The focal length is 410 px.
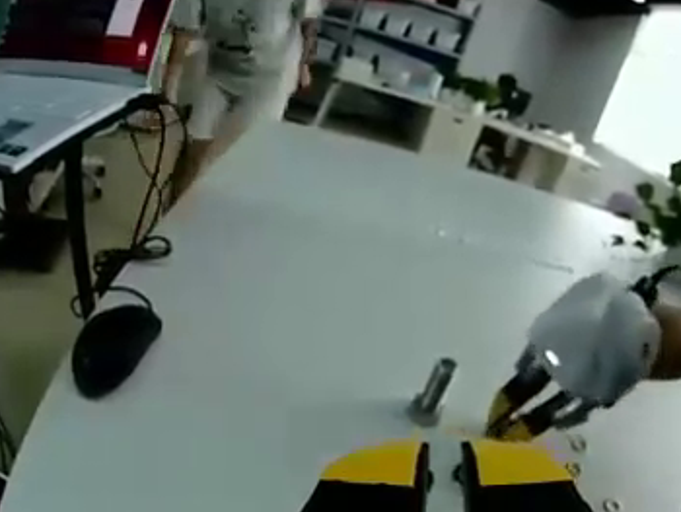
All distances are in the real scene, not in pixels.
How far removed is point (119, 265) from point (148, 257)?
0.042 metres

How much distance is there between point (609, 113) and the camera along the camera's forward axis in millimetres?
3895

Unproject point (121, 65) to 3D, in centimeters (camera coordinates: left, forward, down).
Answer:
(30.3, 44.6, -24.2)

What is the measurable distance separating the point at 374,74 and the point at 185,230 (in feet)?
9.476

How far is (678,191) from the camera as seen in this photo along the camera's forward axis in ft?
2.862

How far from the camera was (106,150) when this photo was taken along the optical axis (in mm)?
3070

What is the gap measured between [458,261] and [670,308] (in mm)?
445

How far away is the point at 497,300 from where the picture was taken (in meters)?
0.582

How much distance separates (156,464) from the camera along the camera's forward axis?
0.266 meters

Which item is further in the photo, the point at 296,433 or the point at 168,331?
the point at 168,331

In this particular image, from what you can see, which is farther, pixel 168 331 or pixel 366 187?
pixel 366 187

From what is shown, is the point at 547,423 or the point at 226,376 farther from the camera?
the point at 226,376

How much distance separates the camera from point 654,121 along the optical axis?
10.291ft

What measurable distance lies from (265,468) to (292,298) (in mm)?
228

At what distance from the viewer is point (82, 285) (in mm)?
712

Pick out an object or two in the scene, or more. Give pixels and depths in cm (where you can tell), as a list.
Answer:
- mouse [111, 349]: 31.8 cm
- stud [429, 390]: 35.0 cm
- person [240, 18]

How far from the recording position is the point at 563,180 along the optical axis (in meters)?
3.234

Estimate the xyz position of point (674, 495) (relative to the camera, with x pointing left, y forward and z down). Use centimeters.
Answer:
(-34.3, 27.8, 26.9)
